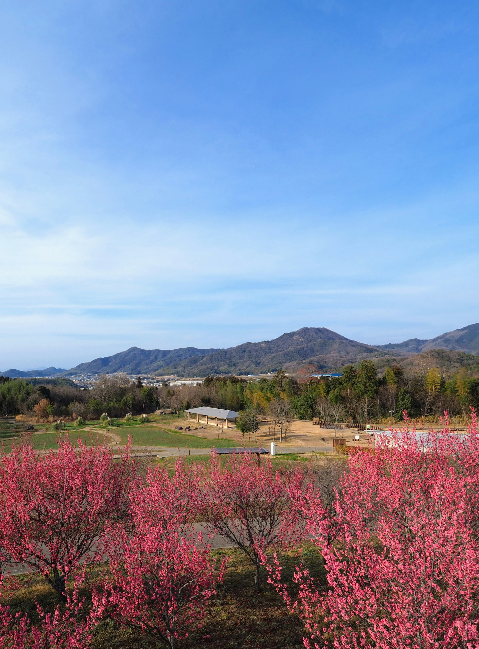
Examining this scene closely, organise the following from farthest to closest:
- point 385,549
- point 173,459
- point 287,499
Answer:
1. point 173,459
2. point 287,499
3. point 385,549

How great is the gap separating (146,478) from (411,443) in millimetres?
7301

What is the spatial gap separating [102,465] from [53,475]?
118 centimetres

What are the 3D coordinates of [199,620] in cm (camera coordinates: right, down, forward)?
(-87, 638, 792)

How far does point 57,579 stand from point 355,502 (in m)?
7.33

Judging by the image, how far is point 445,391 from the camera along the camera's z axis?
159 ft

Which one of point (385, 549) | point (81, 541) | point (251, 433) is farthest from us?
point (251, 433)

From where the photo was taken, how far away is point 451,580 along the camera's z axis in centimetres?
438

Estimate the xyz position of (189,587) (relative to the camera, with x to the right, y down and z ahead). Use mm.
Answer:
(-966, 5061, 7074)

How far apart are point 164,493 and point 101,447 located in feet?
19.4

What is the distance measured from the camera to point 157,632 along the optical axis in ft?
23.4

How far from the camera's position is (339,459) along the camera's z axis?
939 inches

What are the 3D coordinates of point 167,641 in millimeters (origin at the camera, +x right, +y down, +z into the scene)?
(-1374, 6059, 7020)

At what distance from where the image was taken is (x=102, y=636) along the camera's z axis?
7.66 meters

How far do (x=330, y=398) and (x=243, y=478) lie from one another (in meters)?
42.3

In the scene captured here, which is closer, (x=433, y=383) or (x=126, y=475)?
(x=126, y=475)

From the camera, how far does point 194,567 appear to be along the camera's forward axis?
6363 millimetres

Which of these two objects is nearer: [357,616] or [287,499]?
[357,616]

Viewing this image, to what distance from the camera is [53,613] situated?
352 inches

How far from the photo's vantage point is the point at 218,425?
49.1 meters

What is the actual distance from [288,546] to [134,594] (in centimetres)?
500

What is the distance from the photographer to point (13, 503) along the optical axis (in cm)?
848
